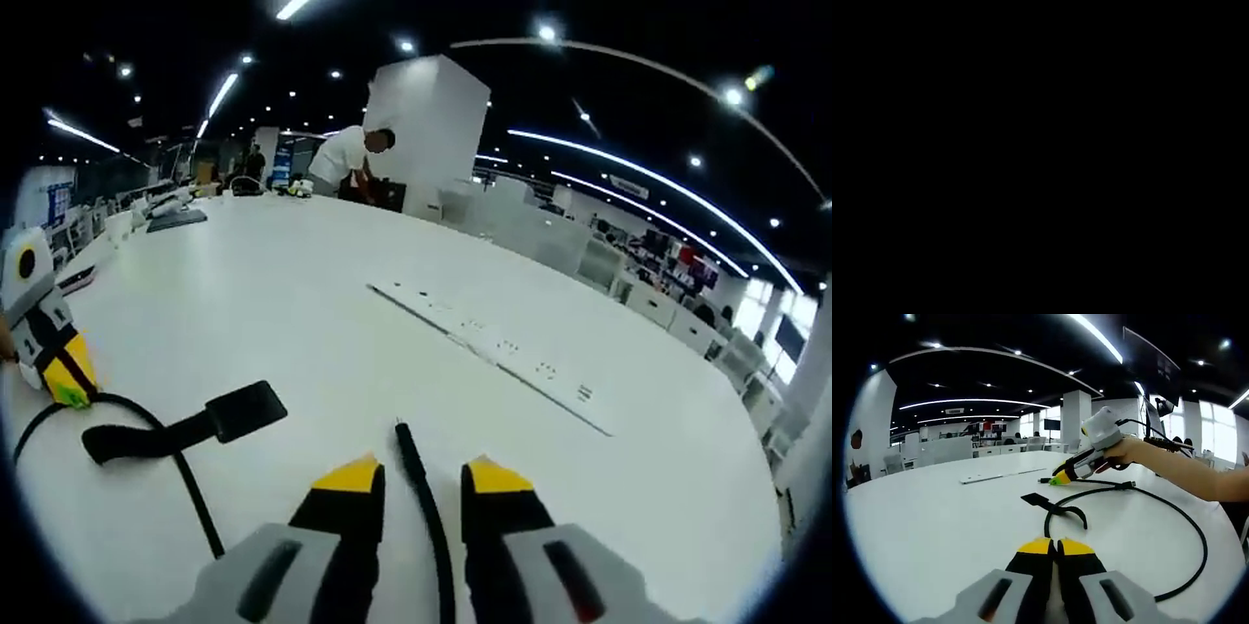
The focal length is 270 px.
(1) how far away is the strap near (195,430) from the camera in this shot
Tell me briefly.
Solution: The strap near (195,430) sits 10.8 centimetres from the camera.
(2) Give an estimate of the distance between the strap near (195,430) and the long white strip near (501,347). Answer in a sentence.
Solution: From the strap near (195,430) to the long white strip near (501,347) it is 25.7 centimetres.
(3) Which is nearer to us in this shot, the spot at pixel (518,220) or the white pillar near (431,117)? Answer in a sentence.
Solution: Looking at the spot at pixel (518,220) and the white pillar near (431,117), the camera sits closer to the spot at pixel (518,220).
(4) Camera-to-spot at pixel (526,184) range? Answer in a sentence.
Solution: The camera sees the spot at pixel (526,184) at a depth of 190.7 centimetres.
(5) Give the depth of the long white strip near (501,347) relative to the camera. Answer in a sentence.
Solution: The long white strip near (501,347) is at a depth of 25.8 centimetres.
